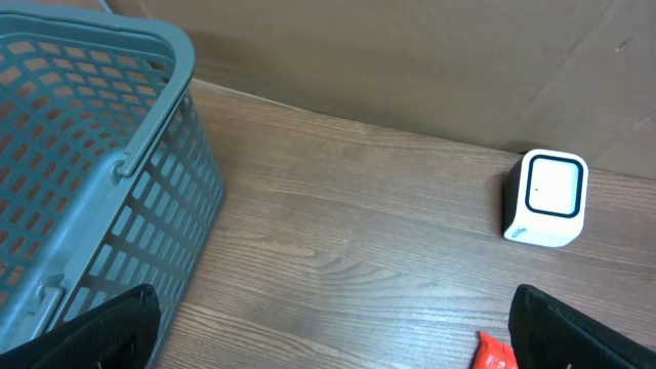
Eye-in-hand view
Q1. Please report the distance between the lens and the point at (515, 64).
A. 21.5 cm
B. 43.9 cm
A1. B.

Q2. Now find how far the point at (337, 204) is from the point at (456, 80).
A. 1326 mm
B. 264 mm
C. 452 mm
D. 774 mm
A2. B.

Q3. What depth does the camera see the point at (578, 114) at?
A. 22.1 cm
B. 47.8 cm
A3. B.

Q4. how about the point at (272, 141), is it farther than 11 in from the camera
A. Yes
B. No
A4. A.

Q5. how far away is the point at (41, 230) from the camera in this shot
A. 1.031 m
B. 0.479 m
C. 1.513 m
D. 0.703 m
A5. B.

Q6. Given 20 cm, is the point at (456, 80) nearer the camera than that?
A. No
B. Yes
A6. A.

